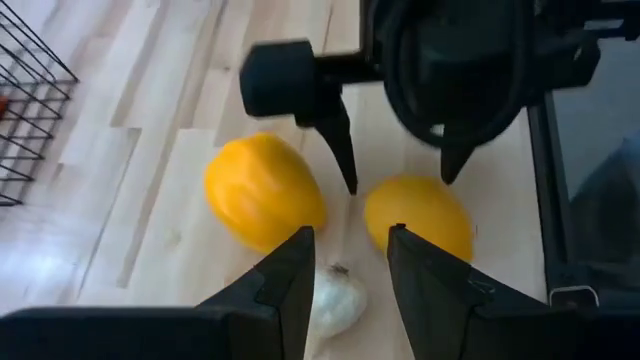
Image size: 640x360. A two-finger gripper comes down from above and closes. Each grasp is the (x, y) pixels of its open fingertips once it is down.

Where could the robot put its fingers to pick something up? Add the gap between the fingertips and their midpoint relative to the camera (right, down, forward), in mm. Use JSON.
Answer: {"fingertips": [[218, 238], [309, 149]], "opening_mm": 90, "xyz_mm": [-41, 7, 231]}

